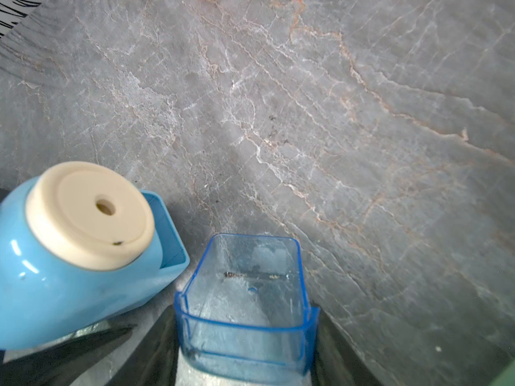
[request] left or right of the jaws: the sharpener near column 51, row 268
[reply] left
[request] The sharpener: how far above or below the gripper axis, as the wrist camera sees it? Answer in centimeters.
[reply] up 3.5
